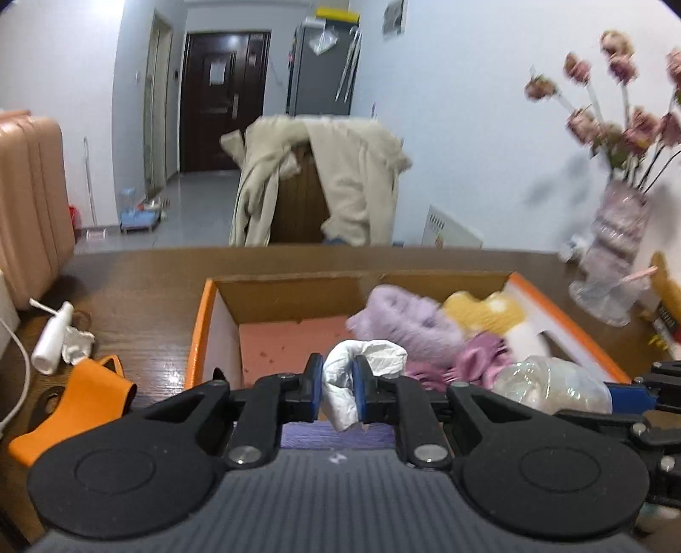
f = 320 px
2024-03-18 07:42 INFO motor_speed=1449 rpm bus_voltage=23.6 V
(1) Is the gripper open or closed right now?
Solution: Nearly closed, holding something white
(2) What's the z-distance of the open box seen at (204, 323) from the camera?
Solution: approximately 20.6 centimeters
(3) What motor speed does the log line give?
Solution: 1449 rpm
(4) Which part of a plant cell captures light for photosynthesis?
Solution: The chloroplast
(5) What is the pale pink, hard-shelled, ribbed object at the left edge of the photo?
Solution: A suitcase
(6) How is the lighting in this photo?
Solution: Bright and fairly even
